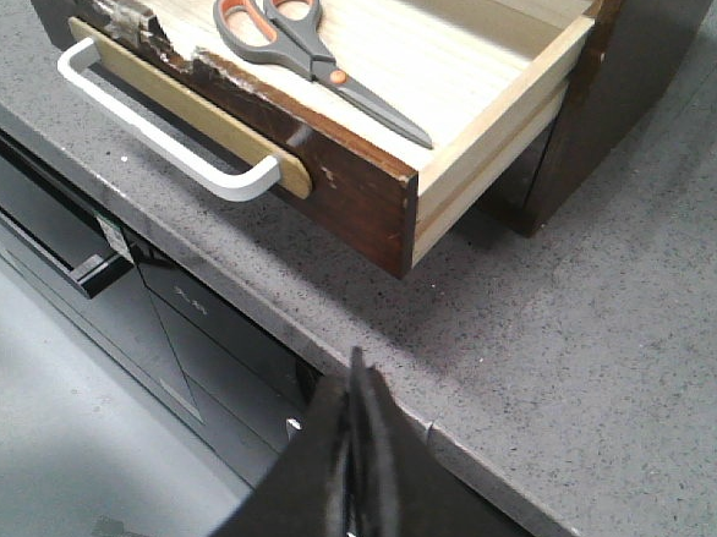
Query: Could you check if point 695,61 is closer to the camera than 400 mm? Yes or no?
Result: no
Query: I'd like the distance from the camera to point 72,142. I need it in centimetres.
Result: about 51.1 cm
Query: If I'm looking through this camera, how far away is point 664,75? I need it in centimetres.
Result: about 51.7 cm
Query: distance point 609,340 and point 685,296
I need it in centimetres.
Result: about 7.4 cm
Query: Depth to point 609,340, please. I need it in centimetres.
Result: about 41.7 cm
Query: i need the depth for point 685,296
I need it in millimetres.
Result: about 442 mm
